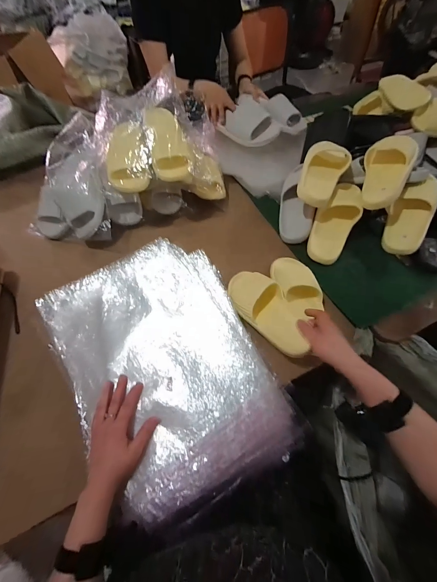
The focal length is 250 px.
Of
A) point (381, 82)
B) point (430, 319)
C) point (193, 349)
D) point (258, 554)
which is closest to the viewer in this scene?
point (258, 554)

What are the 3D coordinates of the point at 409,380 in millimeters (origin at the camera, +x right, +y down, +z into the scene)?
(426, 199, 553)

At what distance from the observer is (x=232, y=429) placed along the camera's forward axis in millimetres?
438

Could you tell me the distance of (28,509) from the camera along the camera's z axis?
1.438 ft

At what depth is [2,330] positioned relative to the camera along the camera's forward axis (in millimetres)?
550

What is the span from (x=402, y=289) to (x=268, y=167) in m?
0.534

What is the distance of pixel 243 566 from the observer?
9.83 inches

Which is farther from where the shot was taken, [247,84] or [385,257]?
[247,84]

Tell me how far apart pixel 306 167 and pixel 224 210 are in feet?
0.832

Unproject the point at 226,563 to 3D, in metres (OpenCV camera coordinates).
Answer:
(0.008, 0.280, 0.256)

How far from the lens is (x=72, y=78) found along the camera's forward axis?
194.2 centimetres

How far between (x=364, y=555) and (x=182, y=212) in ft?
2.729

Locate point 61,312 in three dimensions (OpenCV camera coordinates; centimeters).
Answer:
(-30.9, 4.2, 48.9)

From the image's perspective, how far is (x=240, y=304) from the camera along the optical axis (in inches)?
21.29

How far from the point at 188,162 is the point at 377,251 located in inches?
21.45

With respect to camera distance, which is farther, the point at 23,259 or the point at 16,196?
the point at 16,196

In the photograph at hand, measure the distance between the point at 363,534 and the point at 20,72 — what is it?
8.220ft

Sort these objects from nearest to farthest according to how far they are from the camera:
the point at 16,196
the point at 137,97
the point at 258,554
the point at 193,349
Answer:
1. the point at 258,554
2. the point at 193,349
3. the point at 137,97
4. the point at 16,196

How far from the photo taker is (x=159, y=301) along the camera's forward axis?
54.6cm

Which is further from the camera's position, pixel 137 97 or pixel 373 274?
pixel 137 97

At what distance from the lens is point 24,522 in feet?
1.400

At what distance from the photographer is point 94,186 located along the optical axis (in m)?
0.630

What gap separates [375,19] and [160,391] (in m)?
2.801
